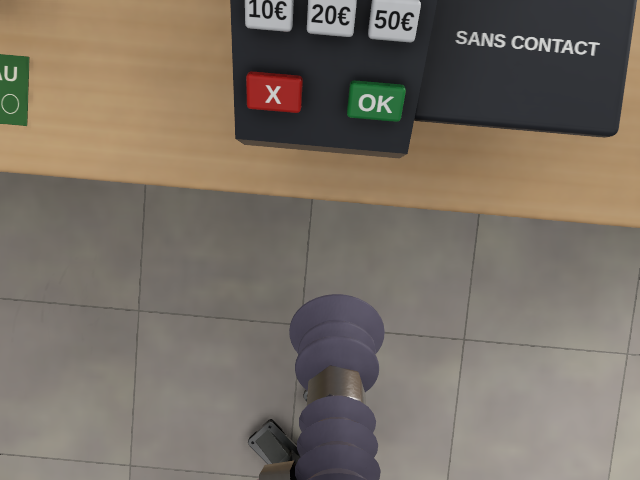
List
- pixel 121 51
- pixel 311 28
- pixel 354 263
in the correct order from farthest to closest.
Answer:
1. pixel 354 263
2. pixel 121 51
3. pixel 311 28

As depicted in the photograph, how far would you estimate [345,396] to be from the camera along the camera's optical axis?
0.311 feet

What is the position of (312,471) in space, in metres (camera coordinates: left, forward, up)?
(0.001, 0.084, -0.042)

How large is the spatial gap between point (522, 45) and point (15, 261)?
1.401m

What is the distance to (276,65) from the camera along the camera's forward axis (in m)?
0.235

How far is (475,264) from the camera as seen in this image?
1.263m

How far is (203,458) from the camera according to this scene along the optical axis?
1.320m

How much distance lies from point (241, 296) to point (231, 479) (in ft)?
1.737

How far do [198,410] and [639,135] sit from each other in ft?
4.084

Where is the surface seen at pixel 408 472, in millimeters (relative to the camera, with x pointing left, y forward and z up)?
(-250, 1317, -657)

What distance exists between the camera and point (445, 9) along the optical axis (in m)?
0.253

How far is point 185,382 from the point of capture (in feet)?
4.267

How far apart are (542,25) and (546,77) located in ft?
0.091

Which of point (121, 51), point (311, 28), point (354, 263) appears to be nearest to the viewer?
point (311, 28)

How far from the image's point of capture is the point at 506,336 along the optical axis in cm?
127.9

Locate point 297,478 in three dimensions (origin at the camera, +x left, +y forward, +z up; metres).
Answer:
(0.004, 0.088, -0.045)

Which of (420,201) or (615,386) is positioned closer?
(420,201)

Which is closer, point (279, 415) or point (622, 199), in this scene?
point (622, 199)

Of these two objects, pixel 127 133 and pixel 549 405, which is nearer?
pixel 127 133

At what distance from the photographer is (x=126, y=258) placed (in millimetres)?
1271

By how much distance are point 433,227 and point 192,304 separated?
0.690 meters

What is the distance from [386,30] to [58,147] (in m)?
0.289

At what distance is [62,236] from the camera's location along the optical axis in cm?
126.8
